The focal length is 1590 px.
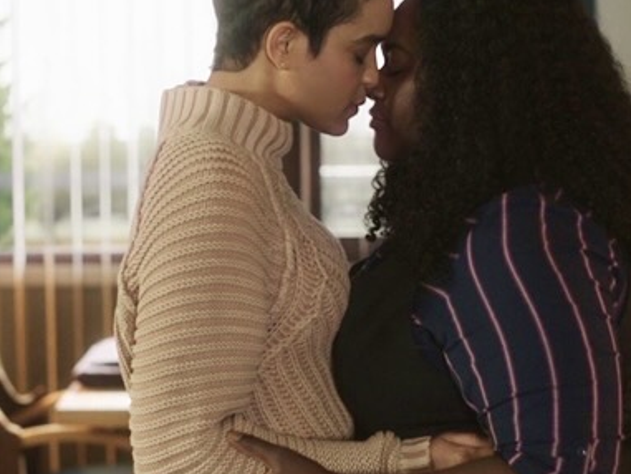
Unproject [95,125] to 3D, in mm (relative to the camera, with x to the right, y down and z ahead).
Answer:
(-630, -320, 4555)

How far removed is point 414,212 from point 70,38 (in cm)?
310

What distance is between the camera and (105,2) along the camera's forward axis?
14.9 feet

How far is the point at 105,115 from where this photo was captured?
4555mm

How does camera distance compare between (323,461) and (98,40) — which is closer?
(323,461)

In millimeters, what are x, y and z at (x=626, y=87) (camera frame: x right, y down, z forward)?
(332, -160, 1695)

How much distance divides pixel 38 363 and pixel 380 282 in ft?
10.5

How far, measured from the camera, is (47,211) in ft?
15.0

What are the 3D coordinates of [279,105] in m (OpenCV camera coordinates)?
(-0.04, -0.13, 1.61)

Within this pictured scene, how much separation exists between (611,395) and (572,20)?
398 mm

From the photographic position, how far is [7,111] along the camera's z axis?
180 inches

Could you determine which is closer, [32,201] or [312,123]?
[312,123]

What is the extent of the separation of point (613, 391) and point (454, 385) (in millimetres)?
176

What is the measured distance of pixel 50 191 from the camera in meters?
4.57

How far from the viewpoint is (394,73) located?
168cm

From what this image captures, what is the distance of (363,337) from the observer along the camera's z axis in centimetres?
160

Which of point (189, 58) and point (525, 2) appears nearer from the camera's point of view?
point (525, 2)

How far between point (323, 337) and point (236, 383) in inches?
7.0

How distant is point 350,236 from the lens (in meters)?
4.66

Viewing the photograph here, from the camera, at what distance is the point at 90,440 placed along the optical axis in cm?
372

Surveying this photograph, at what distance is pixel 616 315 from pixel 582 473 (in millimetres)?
170
